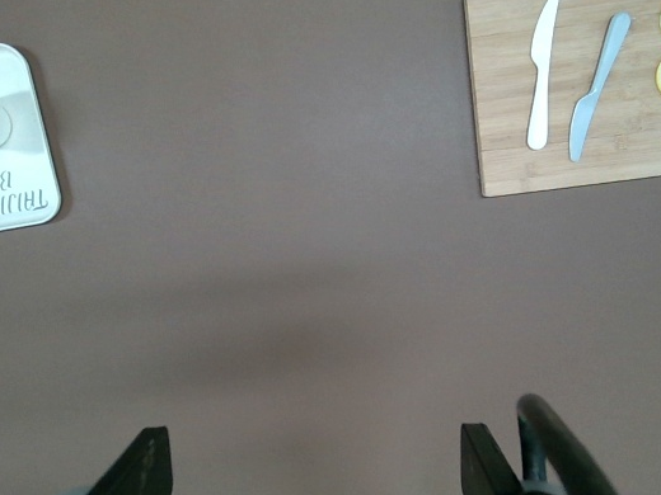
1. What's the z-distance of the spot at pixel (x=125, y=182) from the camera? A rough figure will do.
About 63 cm.
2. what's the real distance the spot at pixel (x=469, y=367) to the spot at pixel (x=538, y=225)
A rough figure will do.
I get 20 cm.
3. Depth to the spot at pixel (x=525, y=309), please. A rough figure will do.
It's 62 cm away.
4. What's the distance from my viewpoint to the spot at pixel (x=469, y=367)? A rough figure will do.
About 63 cm from the camera.
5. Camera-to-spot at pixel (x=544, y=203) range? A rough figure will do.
Maybe 60 cm.
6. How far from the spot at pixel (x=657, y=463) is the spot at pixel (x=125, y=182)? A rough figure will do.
~79 cm
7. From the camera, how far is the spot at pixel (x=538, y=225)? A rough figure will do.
It's 60 cm away.
